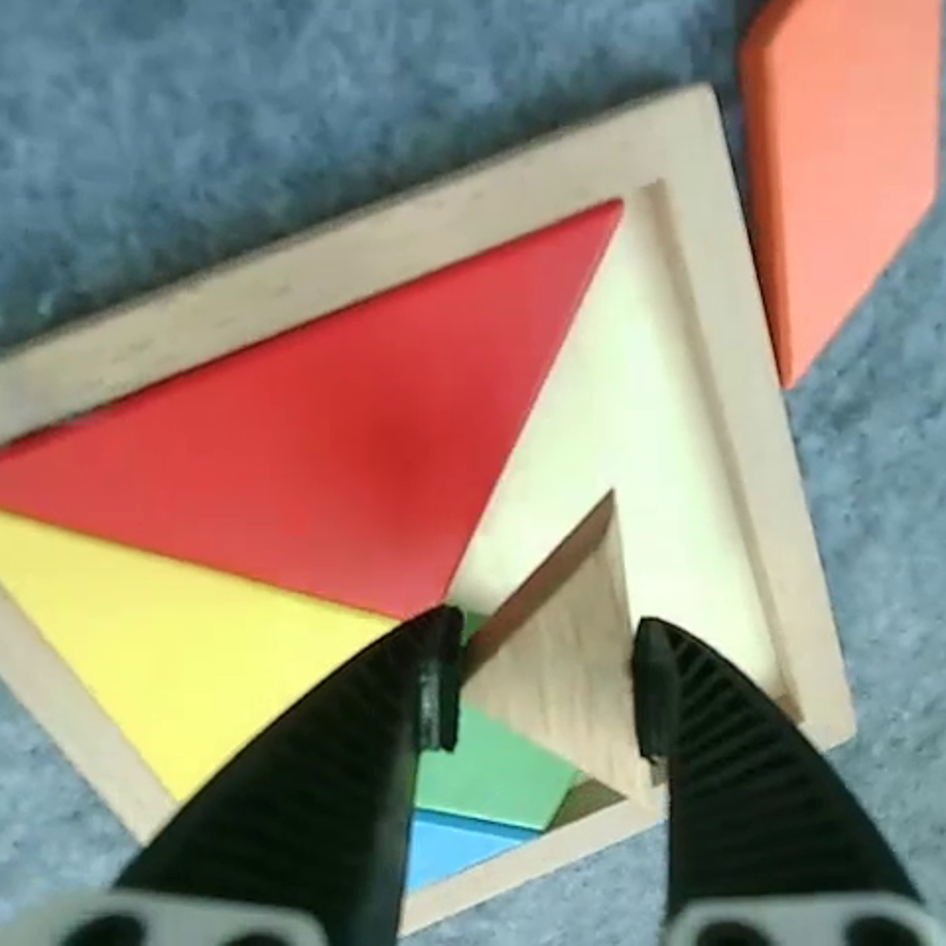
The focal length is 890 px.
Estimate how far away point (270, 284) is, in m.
0.11
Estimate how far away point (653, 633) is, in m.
0.11
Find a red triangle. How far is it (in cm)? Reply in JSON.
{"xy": [336, 436], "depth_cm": 12.0}
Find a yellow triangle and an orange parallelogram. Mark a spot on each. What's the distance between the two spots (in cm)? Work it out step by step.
Yellow triangle: pixel (174, 629), depth ≈ 12.6 cm
Orange parallelogram: pixel (844, 166), depth ≈ 12.0 cm
Difference in the image plane ≈ 11.3 cm
Depth difference = 12.6 - 12.0 = 0.6 cm
Distance = √(difference in the image plane² + depth difference²) = √(11.3² + 0.6²) = 11.3 cm
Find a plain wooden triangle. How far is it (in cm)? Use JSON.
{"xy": [566, 641], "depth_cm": 11.0}
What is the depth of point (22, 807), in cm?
14.4
